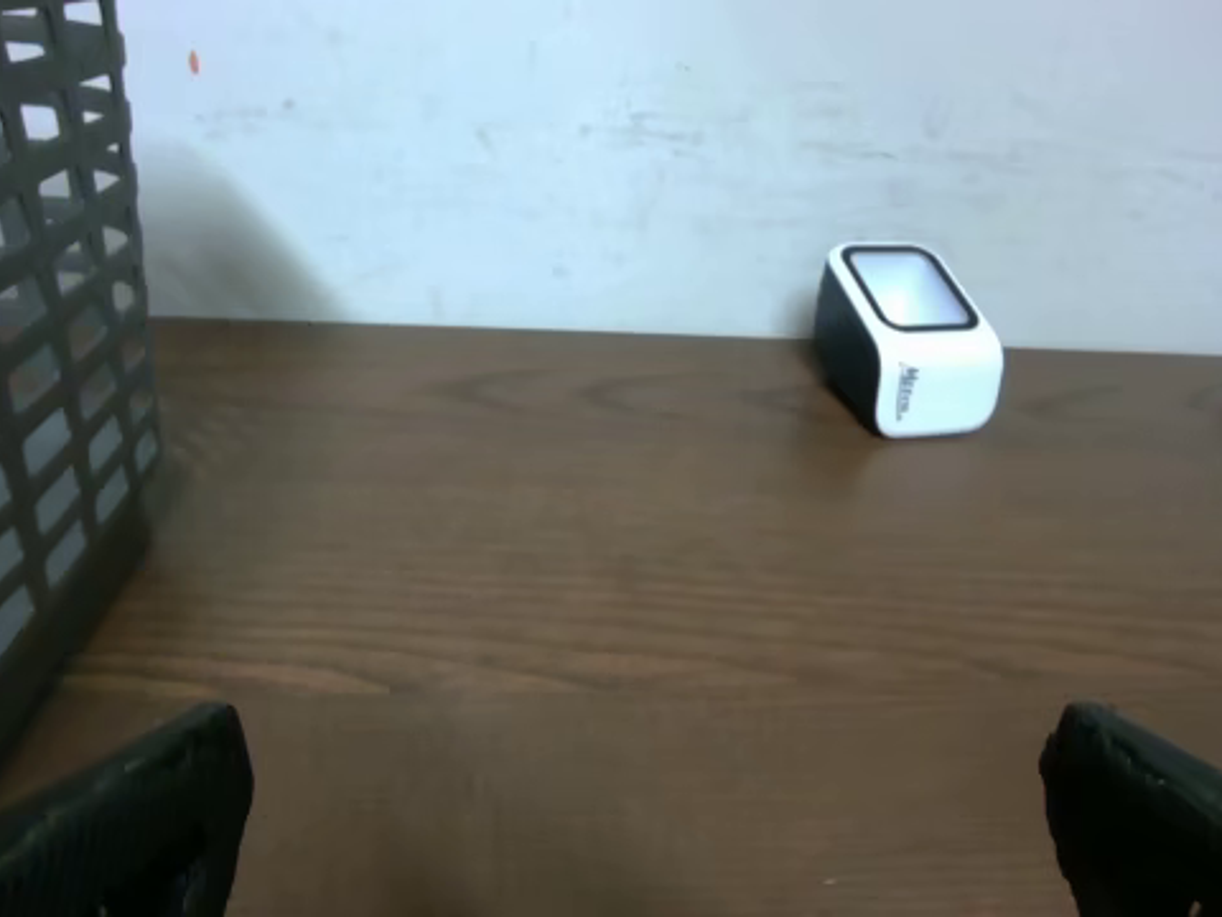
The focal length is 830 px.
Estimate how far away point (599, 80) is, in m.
0.523
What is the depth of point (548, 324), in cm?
60.8
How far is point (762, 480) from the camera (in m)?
0.464
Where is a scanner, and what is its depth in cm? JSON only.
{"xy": [912, 340], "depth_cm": 48.6}
